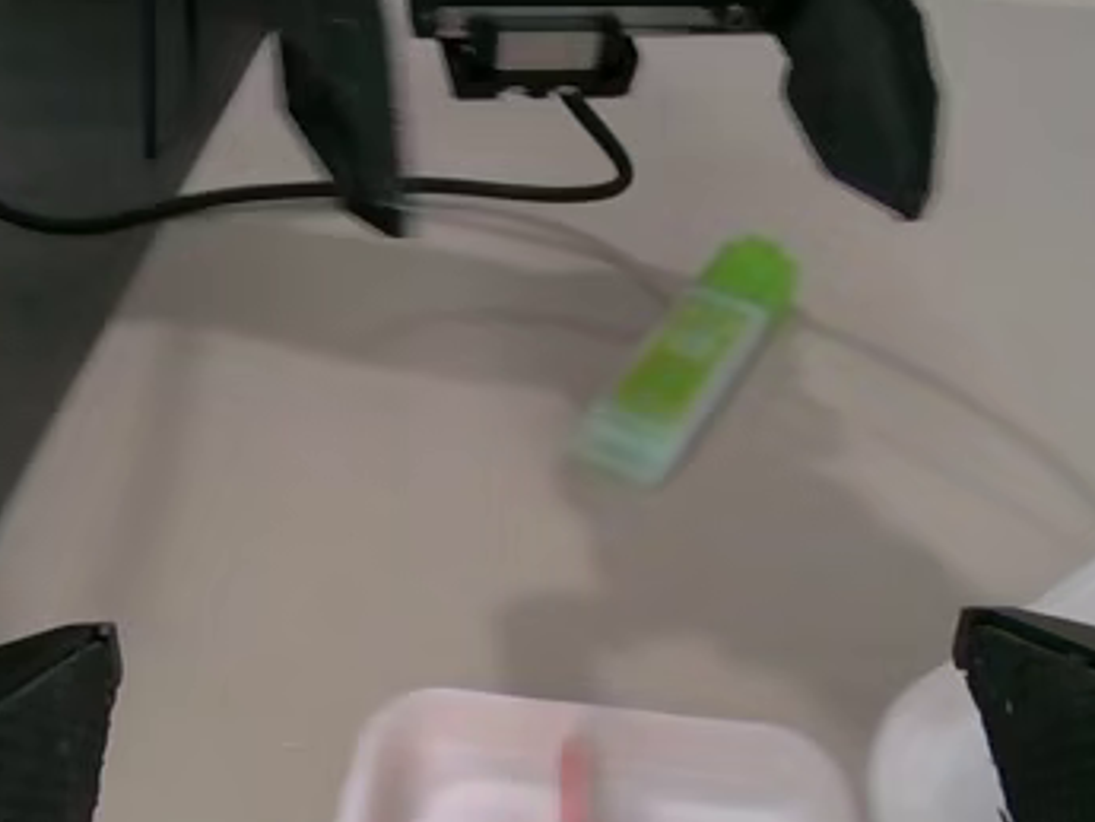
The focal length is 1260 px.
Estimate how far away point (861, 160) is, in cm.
21.4
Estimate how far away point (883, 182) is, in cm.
20.8
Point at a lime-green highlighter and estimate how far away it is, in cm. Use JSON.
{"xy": [639, 430], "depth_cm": 31.4}
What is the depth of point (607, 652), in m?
0.267
